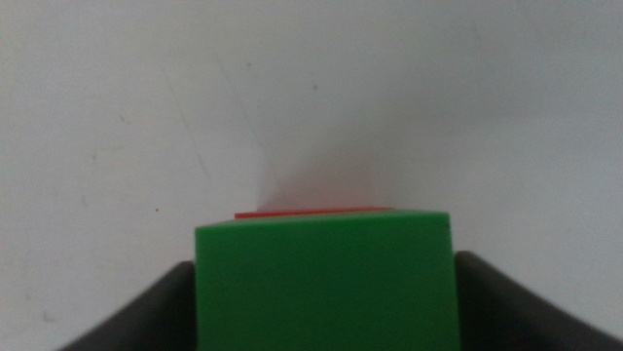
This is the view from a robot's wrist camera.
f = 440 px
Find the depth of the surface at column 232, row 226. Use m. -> 0.082 m.
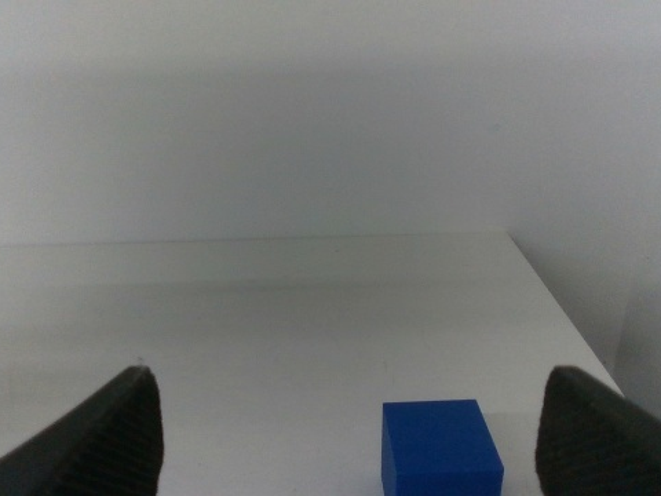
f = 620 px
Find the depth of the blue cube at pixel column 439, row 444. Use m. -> 0.311 m.
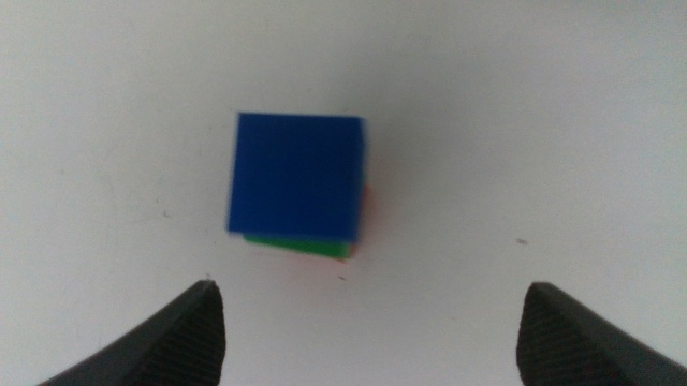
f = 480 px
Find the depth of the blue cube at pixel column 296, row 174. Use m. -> 0.195 m.
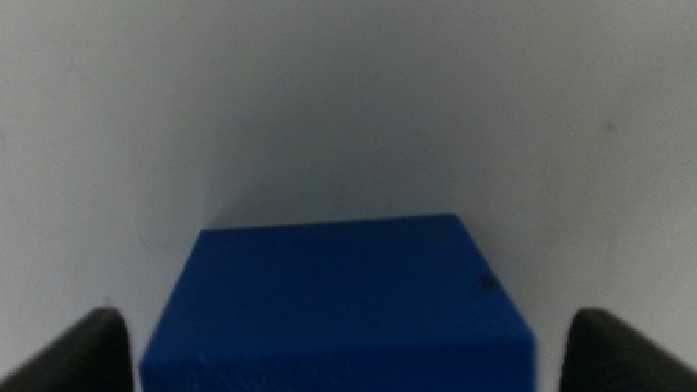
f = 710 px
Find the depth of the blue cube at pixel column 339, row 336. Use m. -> 0.104 m.
